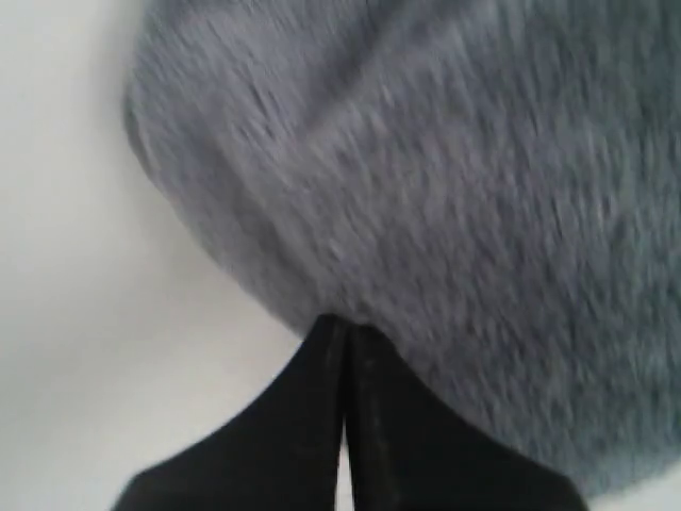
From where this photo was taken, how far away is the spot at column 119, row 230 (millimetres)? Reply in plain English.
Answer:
The scene depth at the spot at column 119, row 230 is 186 millimeters.
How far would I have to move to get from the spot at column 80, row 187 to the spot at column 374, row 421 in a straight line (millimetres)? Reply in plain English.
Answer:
The vector from the spot at column 80, row 187 to the spot at column 374, row 421 has a length of 149 millimeters.
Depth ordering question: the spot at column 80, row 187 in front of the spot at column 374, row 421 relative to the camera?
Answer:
No
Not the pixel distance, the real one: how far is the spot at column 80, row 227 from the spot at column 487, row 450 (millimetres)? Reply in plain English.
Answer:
Measured in 3D, the distance from the spot at column 80, row 227 to the spot at column 487, row 450 is 164 millimeters.
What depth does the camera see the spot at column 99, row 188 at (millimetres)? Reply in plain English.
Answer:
By my estimate, the spot at column 99, row 188 is 182 millimeters from the camera.
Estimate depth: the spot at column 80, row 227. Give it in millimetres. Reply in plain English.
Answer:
The z-distance from the camera to the spot at column 80, row 227 is 185 millimeters.
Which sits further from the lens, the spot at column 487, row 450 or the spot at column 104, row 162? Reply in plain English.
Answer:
Given the spot at column 104, row 162 and the spot at column 487, row 450, the farther one from the lens is the spot at column 104, row 162.
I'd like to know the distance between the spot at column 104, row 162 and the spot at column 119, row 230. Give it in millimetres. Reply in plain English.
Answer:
distance from the spot at column 104, row 162 to the spot at column 119, row 230 is roughly 24 millimeters
